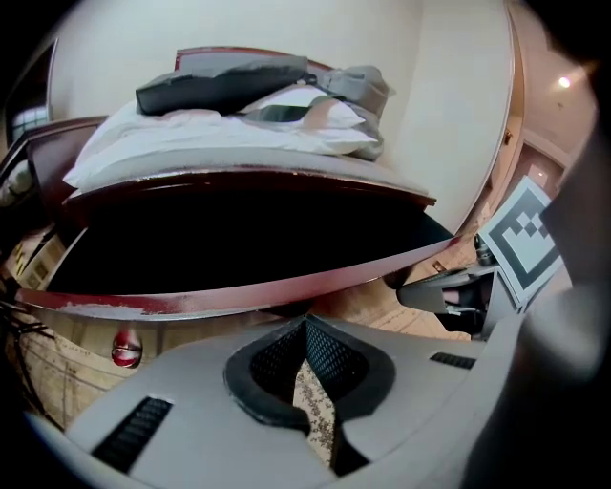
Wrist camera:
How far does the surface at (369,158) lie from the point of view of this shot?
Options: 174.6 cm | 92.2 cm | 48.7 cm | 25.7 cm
48.7 cm
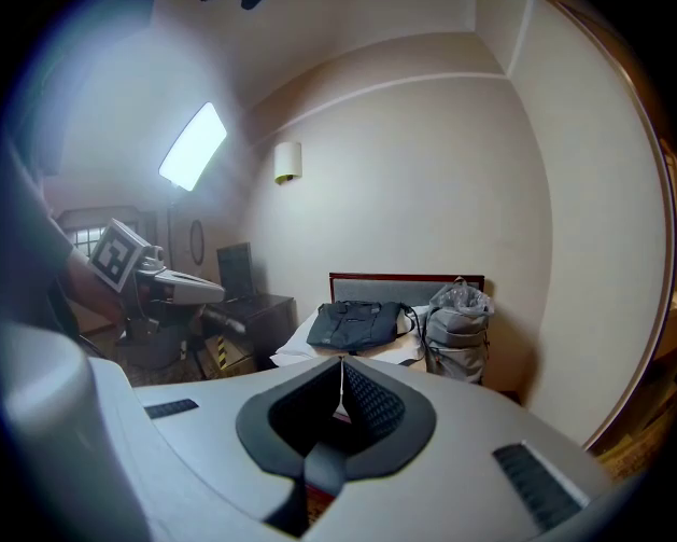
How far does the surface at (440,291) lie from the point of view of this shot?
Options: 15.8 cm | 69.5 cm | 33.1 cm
69.5 cm
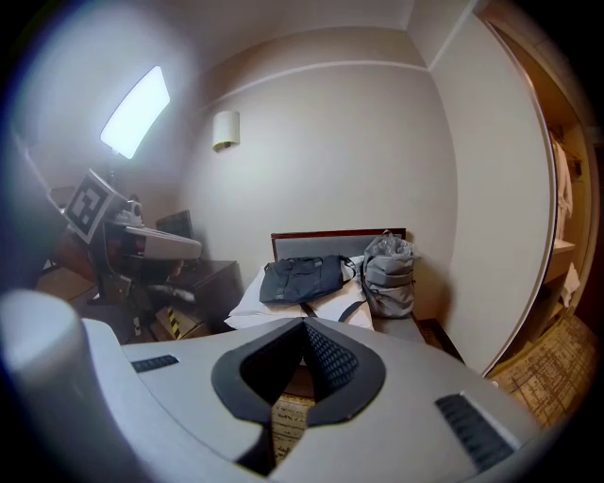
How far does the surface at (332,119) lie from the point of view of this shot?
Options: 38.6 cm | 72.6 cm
72.6 cm
